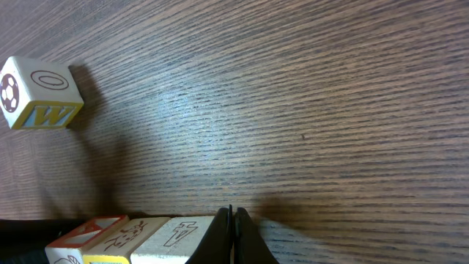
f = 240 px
Input: How far does the hand need to go straight ahead to be even with the football-and-O cube at (41, 98)? (Unit: cm) Digits only.
Output: 5.1
Input: To center the football-and-O cube at (41, 98) on the gripper's axis, what sideways and vertical motion is required? (Unit: cm)
Output: left: 10.4, up: 3.4
Input: Report the horizontal and vertical correction that brings the gripper in line with the brown drawing at (186, 227). (Unit: cm)
Output: left: 2.1, down: 1.3
Input: From the wrist cam's point of view, where is the red-brown drawing at (129, 234) relative to the gripper's aim, horizontally and vertically? (Unit: cm)
Output: left: 5.1, down: 2.4
